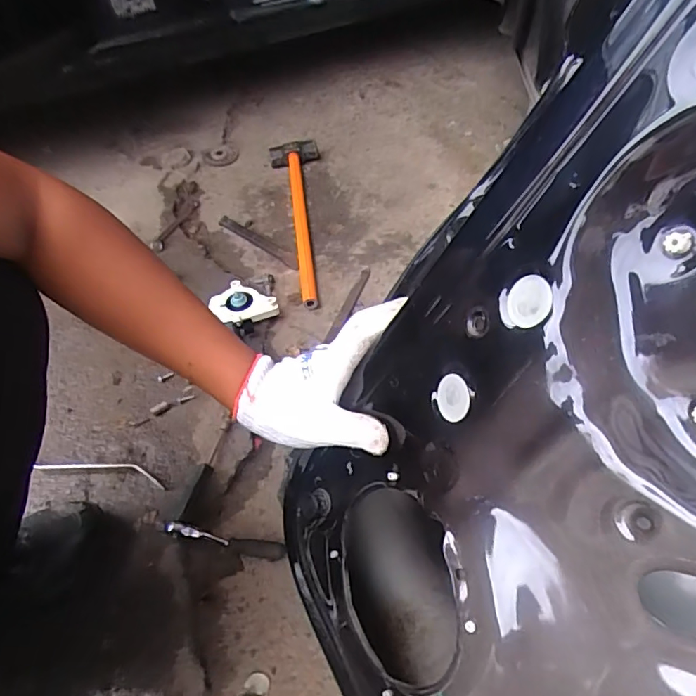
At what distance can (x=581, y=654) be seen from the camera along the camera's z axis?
0.302 meters

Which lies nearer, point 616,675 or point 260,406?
point 616,675

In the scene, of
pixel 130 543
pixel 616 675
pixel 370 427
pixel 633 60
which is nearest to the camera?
pixel 633 60

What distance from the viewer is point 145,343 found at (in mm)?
421

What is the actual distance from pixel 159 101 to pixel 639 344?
3.287ft

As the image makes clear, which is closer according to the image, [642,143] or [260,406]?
[642,143]

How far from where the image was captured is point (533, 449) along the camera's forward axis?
0.989 feet

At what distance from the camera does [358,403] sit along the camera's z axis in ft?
1.369

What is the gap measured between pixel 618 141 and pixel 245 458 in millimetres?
590

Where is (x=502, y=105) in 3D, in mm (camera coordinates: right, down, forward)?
(337, -530, 1120)

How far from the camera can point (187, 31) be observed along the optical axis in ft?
2.359

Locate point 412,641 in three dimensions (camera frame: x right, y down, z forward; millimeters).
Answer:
(62, 284, 496)

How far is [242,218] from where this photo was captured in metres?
1.014

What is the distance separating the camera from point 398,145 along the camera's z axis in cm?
101.5

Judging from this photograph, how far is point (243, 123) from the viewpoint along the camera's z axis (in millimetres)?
1181

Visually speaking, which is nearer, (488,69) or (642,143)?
(642,143)

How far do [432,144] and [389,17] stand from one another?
22.8 centimetres

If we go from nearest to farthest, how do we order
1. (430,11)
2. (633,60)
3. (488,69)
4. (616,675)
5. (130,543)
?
(633,60) < (616,675) < (130,543) < (430,11) < (488,69)

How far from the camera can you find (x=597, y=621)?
0.297 meters

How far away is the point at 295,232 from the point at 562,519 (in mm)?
772

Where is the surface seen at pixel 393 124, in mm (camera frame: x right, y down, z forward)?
(91, -446, 1026)

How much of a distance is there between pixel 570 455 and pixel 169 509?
539mm

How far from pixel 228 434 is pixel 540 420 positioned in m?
0.521
